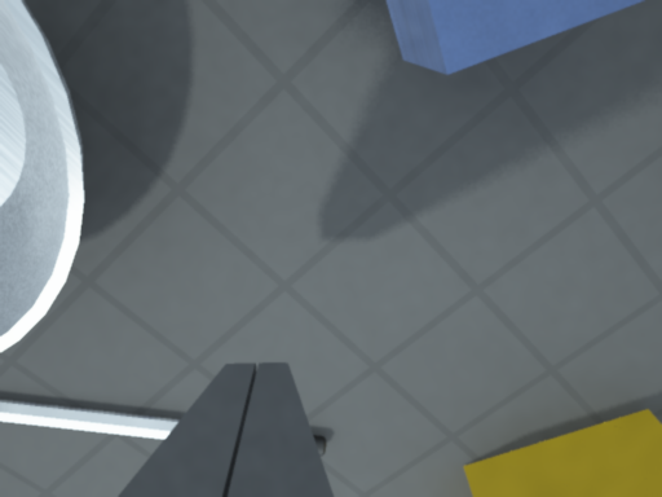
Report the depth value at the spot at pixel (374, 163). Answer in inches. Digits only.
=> 5.7
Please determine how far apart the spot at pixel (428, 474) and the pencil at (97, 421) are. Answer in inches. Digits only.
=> 5.0
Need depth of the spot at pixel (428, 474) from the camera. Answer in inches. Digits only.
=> 7.7
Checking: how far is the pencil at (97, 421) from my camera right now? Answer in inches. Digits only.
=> 6.9
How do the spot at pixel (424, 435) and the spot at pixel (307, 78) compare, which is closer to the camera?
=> spot at pixel (307, 78)
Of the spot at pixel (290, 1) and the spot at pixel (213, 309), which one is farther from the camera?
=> spot at pixel (213, 309)
